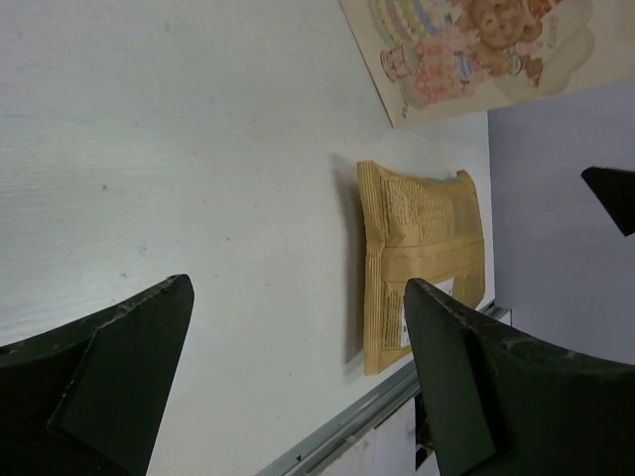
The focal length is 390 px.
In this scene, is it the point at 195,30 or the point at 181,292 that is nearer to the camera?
the point at 181,292

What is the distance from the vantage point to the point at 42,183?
210mm

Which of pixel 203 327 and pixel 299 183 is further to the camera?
pixel 299 183

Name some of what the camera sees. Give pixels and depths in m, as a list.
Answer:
- chip bag [421, 258]: 0.391 m
- paper bag [465, 49]: 0.361 m

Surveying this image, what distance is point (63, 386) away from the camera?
2.94 inches

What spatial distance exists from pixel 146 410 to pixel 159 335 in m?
0.02

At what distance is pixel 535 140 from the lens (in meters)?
0.70

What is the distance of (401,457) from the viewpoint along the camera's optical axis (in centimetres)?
49.3

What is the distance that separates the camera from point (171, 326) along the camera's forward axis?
0.13 meters

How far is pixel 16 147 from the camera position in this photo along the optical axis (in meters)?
0.20

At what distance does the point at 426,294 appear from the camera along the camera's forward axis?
0.12 metres

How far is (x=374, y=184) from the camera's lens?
0.37 metres

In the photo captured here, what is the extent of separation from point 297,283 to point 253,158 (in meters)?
0.12

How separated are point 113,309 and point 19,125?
0.16 metres

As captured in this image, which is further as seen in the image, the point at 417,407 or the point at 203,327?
the point at 417,407

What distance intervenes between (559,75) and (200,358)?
37.7 cm

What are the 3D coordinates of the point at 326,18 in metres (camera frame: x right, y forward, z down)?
(0.017, 0.376, -0.218)

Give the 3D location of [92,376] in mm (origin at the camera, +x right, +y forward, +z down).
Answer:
(-47, 84, 29)
